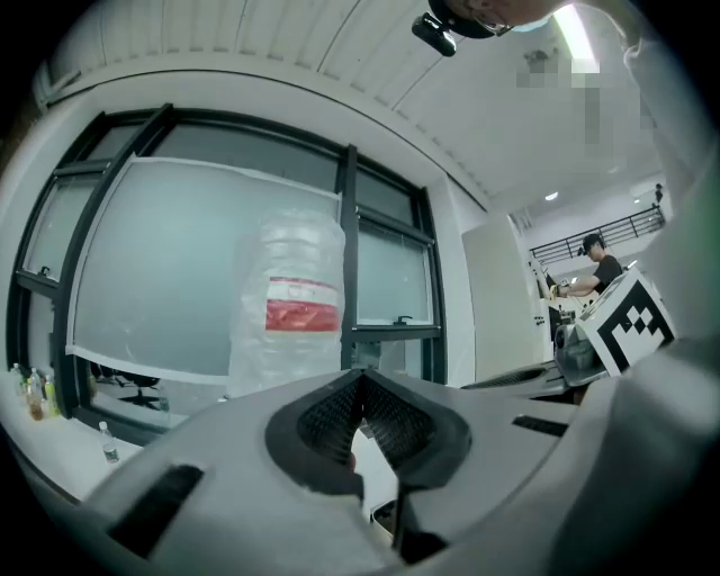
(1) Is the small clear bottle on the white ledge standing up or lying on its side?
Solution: Standing upright
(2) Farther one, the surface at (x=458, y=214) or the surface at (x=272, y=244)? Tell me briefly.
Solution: The surface at (x=458, y=214), by depth.
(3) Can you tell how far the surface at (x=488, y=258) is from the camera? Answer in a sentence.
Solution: I'd say 1.075m.
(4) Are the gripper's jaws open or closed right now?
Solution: Closed at the tips
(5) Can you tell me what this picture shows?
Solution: A fisheye view over a grey and black gripper shows a clear plastic-wrapped object with a red and white label in front of dark-framed windows, with bottles on a ledge to the left and a person in a cap working in the background on the right.
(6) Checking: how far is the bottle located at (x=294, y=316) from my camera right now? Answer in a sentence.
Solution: I'd estimate 0.279m.
